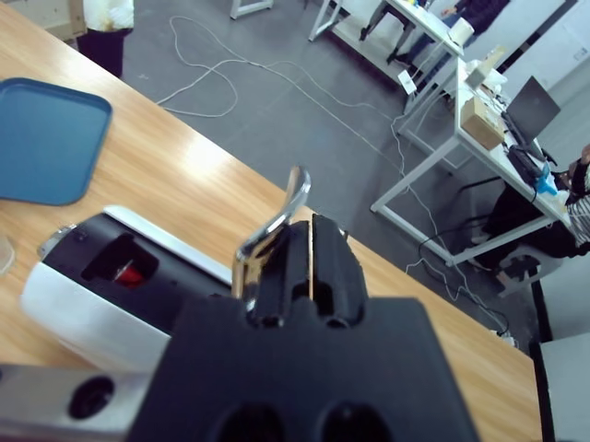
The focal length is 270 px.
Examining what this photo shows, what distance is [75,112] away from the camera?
1.468ft

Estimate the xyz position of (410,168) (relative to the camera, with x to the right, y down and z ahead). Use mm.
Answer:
(963, -592, 2443)

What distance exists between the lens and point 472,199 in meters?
2.713

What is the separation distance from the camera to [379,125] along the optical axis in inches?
100.55

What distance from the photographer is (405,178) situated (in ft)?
5.414

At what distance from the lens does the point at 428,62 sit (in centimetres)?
288.1

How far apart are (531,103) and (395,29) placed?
2.452 meters

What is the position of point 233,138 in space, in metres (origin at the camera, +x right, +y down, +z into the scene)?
(-0.411, -0.570, 1.628)

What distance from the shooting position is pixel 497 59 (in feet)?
6.181

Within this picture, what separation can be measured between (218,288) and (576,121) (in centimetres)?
423.8

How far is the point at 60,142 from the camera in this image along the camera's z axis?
16.29 inches

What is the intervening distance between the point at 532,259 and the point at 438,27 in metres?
2.256

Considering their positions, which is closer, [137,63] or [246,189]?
[246,189]

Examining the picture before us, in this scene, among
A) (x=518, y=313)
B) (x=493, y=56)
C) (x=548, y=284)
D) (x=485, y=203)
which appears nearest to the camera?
(x=493, y=56)

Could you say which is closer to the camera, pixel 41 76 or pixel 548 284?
pixel 41 76

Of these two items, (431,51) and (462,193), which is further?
(431,51)

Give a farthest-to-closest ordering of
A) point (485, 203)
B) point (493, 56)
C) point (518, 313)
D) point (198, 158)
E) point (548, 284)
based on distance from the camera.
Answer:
point (485, 203), point (548, 284), point (518, 313), point (493, 56), point (198, 158)

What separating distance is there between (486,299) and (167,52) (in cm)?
274.7

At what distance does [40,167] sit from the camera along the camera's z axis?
0.383 meters

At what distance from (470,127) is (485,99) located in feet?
2.612

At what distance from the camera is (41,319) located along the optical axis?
17.2cm

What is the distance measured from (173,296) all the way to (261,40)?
8.969ft

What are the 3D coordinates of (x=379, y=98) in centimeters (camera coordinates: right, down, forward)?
(79.7, -141.0, 284.6)
